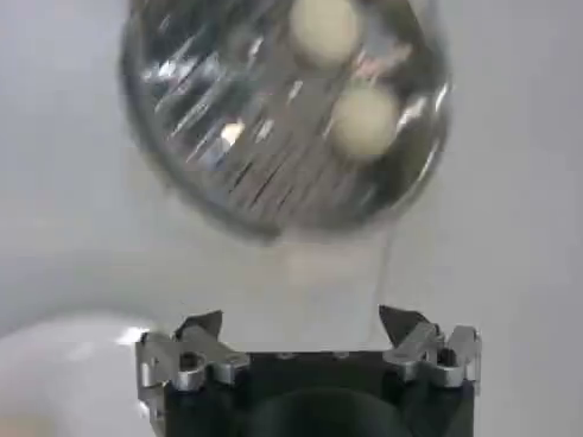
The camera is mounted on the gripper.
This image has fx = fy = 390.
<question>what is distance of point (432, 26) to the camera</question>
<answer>14.9 in</answer>
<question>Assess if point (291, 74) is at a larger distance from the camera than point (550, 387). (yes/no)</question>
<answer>No</answer>
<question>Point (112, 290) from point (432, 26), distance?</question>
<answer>17.0 in</answer>
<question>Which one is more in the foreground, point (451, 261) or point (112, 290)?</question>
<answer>Point (112, 290)</answer>
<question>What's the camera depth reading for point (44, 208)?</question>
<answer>15.9 in</answer>
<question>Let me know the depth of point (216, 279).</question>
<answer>18.9 in</answer>
